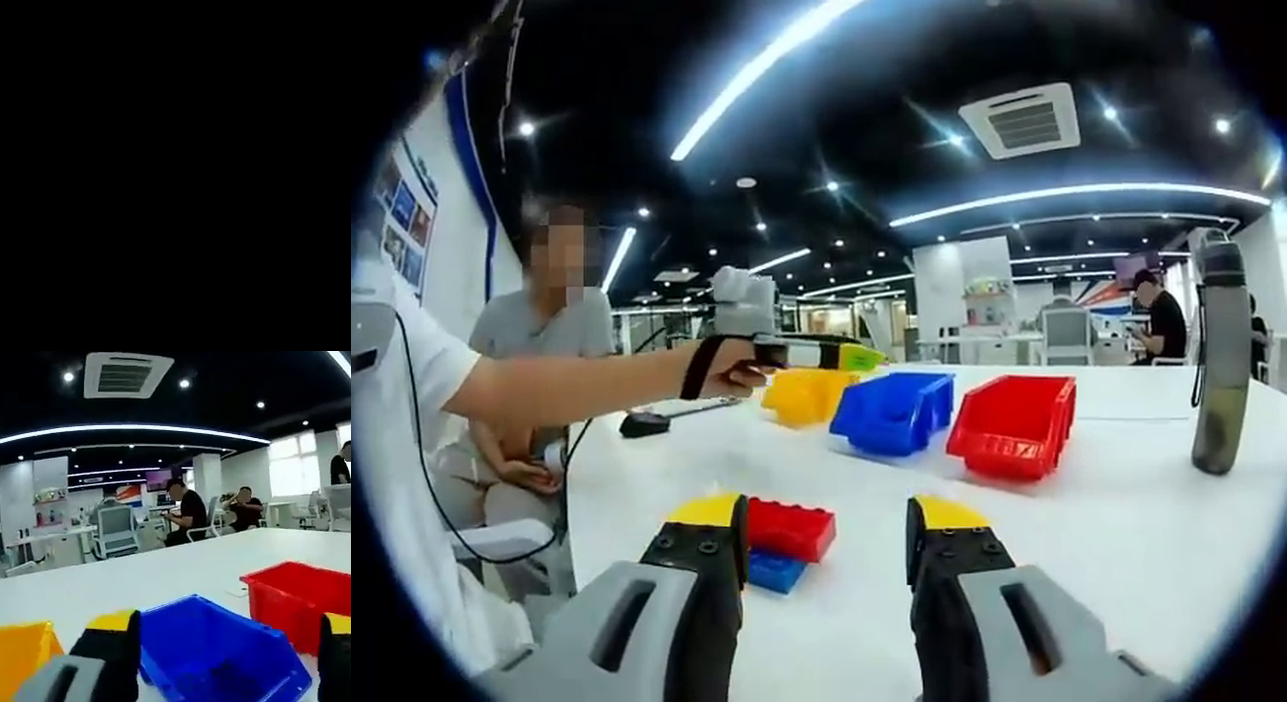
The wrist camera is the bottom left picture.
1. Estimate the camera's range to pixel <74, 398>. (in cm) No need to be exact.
240 cm
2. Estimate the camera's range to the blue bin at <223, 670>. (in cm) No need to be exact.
20 cm
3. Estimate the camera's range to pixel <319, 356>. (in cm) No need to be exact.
156 cm
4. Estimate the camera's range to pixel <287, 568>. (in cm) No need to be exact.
32 cm
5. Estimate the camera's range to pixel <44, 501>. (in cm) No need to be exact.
323 cm
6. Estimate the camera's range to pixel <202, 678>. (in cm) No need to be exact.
20 cm
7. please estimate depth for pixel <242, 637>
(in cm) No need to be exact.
19 cm
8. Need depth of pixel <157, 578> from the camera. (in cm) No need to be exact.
58 cm
